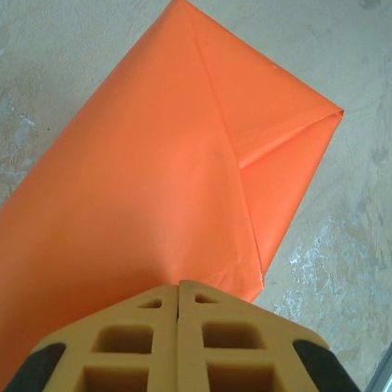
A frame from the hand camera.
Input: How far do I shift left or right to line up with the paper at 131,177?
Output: left 12 mm
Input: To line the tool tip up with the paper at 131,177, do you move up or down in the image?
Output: up
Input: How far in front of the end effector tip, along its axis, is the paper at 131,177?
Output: about 14 mm
